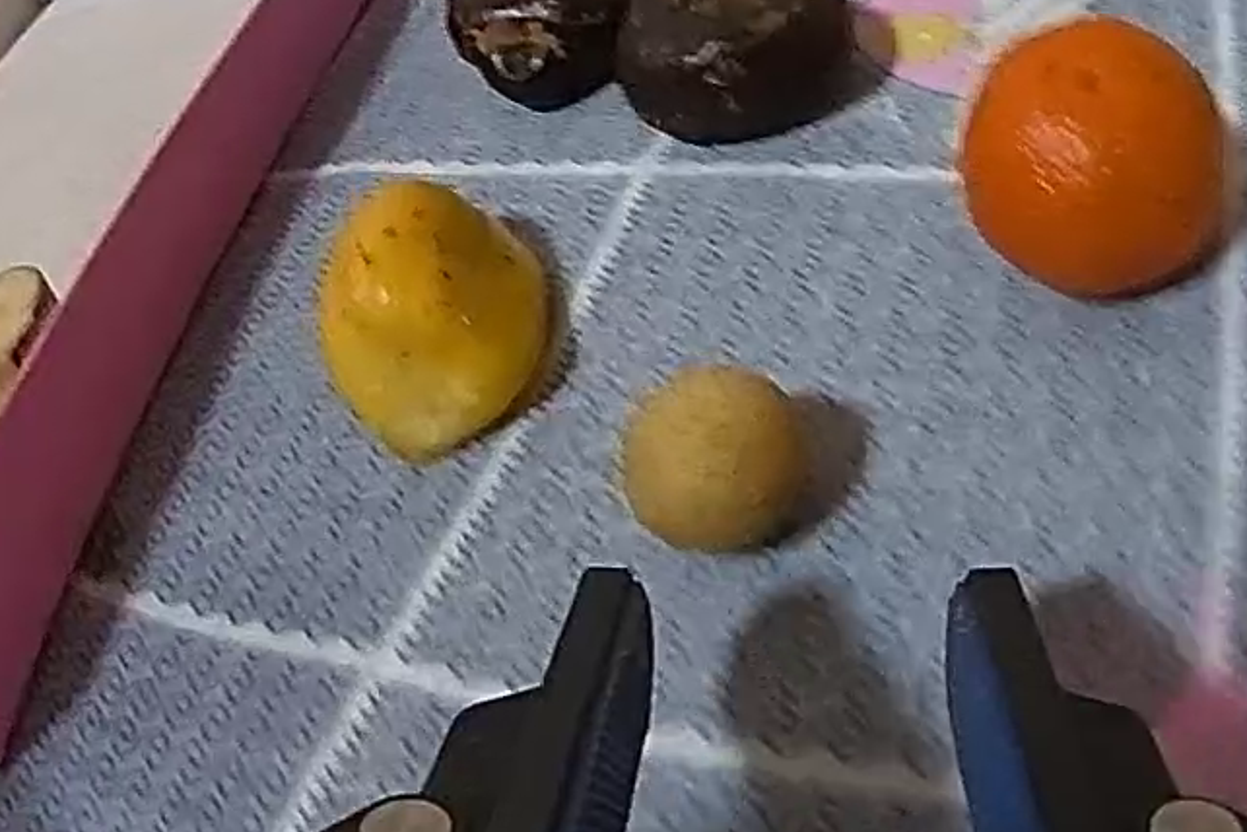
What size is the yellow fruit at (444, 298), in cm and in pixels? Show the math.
Actual size ~ 3.9 cm
Endpoints: (351, 414), (507, 223)
Size in the image = sqrt((507 - 351)**2 + (414 - 223)**2) = 247 px
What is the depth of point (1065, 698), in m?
0.093
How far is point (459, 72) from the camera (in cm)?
26.0
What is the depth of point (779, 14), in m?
0.208
